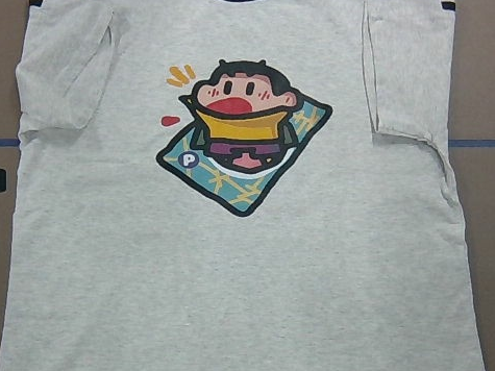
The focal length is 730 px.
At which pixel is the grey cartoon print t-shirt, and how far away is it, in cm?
(234, 272), 83.7 cm
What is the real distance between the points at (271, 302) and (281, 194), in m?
0.13
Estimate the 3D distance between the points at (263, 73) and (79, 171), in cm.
26.3
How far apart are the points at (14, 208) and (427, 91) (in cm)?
52.8
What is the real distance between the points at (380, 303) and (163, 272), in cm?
25.1
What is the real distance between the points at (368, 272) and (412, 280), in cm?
5.0
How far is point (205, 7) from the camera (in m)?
0.97
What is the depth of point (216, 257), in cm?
84.6
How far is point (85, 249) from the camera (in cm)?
84.6
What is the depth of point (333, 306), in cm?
82.7
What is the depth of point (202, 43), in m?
0.94
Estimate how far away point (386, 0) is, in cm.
97.0
